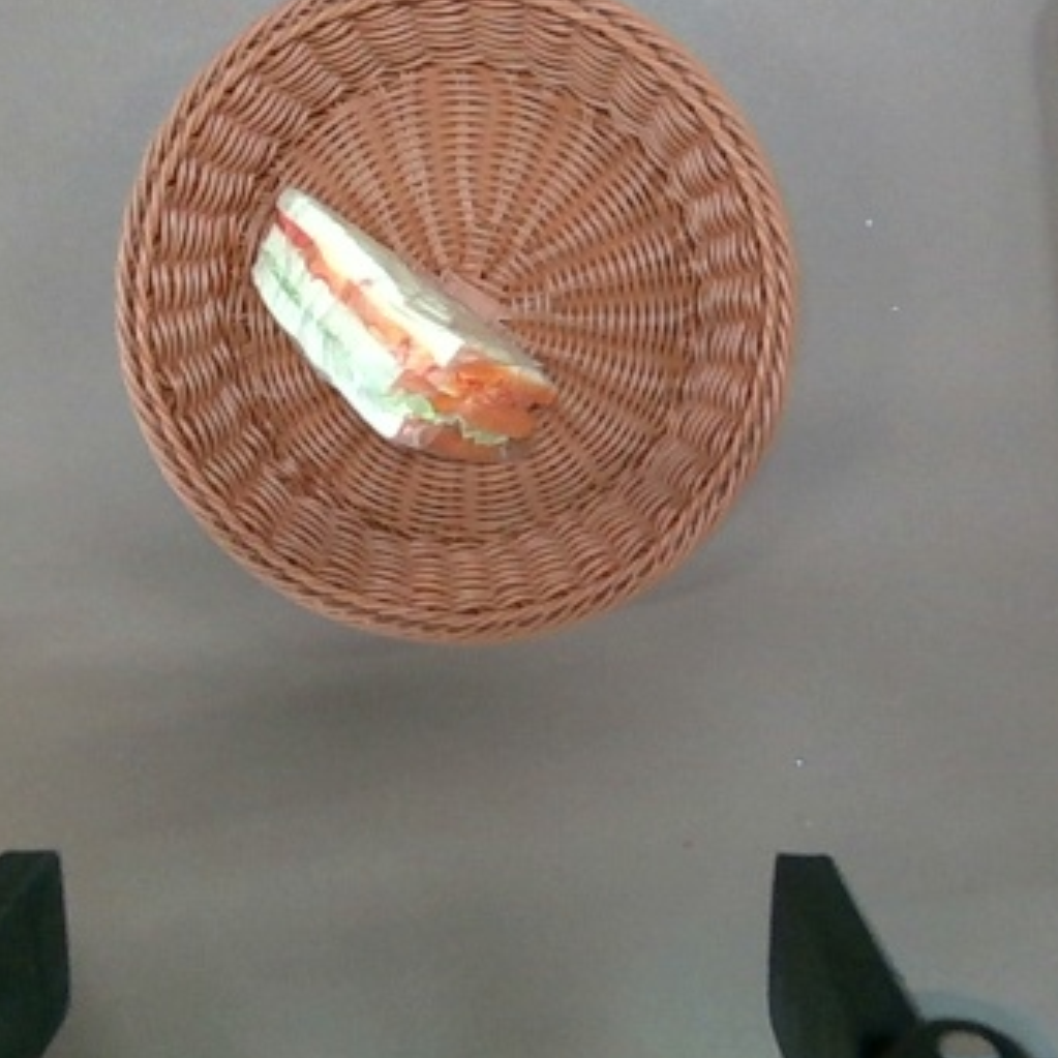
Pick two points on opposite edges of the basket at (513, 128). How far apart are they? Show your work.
Real size ≈ 28.9 cm
Edges: (119, 300), (792, 300)
Size in pixels = 792 − 119 = 673 px
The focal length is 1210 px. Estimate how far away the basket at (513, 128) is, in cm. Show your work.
Distance from the camera = focal length × real size ÷ size in pixels = 1210 × 28.9 ÷ 673 = 52.0 cm
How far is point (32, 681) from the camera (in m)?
0.61
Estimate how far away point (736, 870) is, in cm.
63.8
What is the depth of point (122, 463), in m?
0.59
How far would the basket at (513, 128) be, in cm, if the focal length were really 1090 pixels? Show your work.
Distance from the camera = focal length × real size ÷ size in pixels = 1090 × 28.9 ÷ 673 = 46.8 cm
